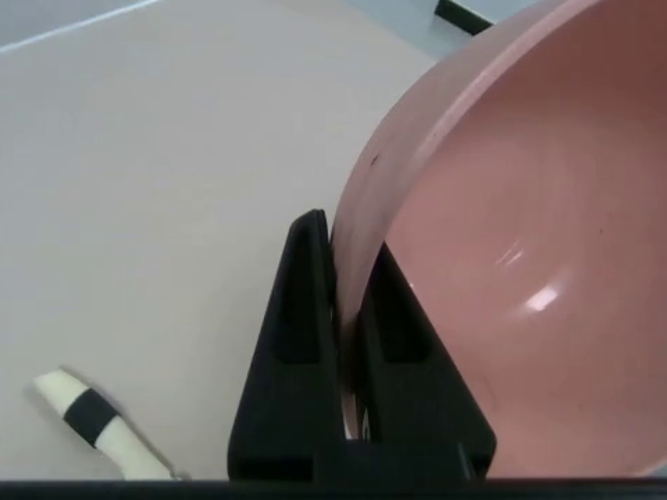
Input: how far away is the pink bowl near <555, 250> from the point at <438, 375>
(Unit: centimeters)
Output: Around 11.5 centimetres, point to point.
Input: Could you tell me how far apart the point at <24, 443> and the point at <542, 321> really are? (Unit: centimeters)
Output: Close to 29.4 centimetres.
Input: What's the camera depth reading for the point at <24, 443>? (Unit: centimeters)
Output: Looks like 26.2 centimetres.
